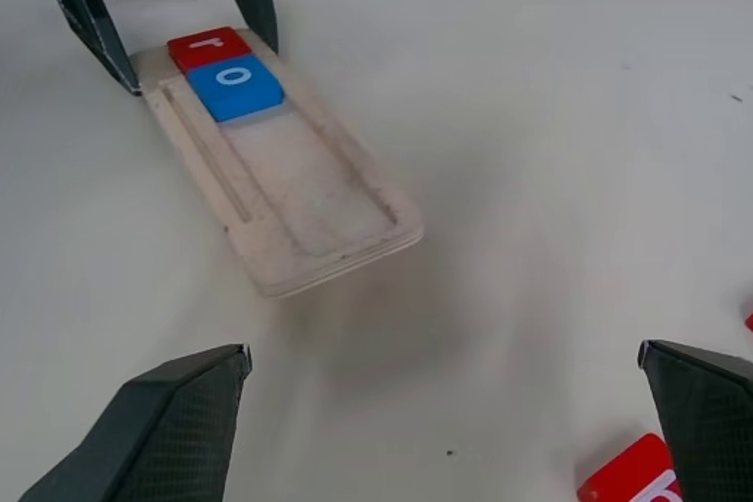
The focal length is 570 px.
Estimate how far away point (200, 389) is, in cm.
8.1
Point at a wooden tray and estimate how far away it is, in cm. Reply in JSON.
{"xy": [308, 209], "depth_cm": 20.3}
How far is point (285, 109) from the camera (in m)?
0.237
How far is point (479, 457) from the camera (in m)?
0.175
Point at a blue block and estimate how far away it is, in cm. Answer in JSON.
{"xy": [237, 86], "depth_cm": 23.2}
